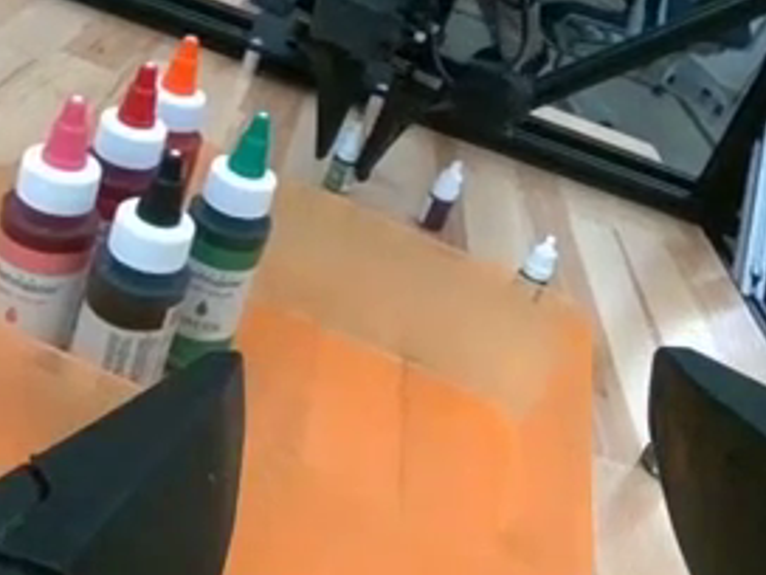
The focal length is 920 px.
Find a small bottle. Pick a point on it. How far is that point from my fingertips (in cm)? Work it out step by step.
Where the fingertips would meet: pixel (457, 396), depth ≈ 11.0 cm
Small bottle: pixel (136, 283), depth ≈ 32.0 cm
Forward = object depth - fingertip depth = 32.0 - 11.0 = 21.0 cm
Right of the fingertips ≈ -9.3 cm
Down from the fingertips ≈ -0.3 cm
Distance = √(forward² + right² + down²) = √(21.0² + (-9.3)² + (-0.3)²) = 23.0 cm
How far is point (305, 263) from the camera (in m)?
0.479
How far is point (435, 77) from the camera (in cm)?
54.6
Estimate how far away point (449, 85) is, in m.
0.553
